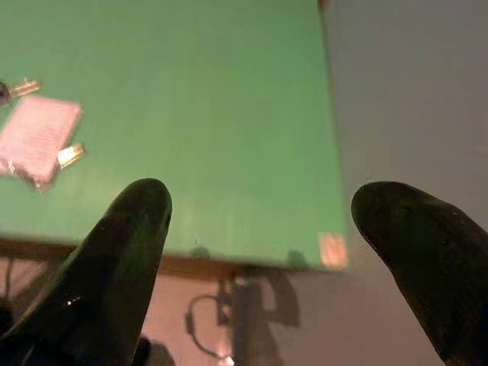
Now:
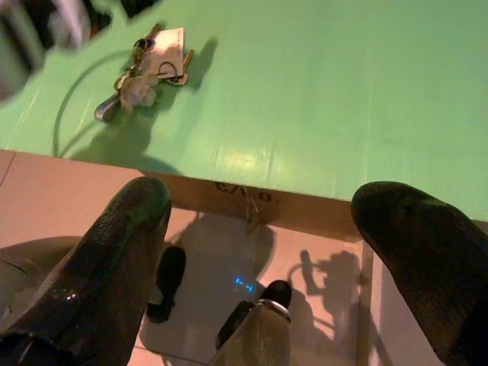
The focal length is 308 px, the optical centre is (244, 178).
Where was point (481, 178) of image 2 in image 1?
[289, 215]
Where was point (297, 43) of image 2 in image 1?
[125, 63]
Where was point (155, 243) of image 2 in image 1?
on the gripper
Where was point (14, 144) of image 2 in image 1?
out of view
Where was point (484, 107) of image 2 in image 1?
[296, 148]
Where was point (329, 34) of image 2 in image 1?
[161, 60]
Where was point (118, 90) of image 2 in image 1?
out of view
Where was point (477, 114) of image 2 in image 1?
[291, 154]
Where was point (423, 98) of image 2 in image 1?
[246, 135]
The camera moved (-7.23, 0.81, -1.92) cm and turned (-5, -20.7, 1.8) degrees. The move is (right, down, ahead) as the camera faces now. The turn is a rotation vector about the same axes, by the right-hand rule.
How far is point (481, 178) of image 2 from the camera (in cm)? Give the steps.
In image 1: (289, 215)
Lens distortion: small
With the camera's turn undone = (289, 215) rotated by (5, 20.7, -1.8) degrees = (415, 187)
Disparity in x = 415 − 481 = -66 px
Pixels from centre = 415 − 244 = 171 px
Depth = (focal length × move right − pixels from centre × move ahead) / disparity = (308 × (-7.23) − 171 × (-1.92)) / (-66) = (-2226.84 − (-328.32)) / (-66) = -1898.52 / (-66) = 28.8 cm
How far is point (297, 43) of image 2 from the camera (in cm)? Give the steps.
In image 1: (125, 63)
Lens distortion: small
With the camera's turn undone = (125, 63) rotated by (5, 20.7, -1.8) degrees = (236, 43)
Disparity in x = 236 − 297 = -61 px
Pixels from centre = 236 − 244 = -8 px
Depth = (focal length × move right − pixels from centre × move ahead) / disparity = (308 × (-7.23) − (-8) × (-1.92)) / (-61) = (-2226.84 − 15.36) / (-61) = -2242.2 / (-61) = 36.8 cm
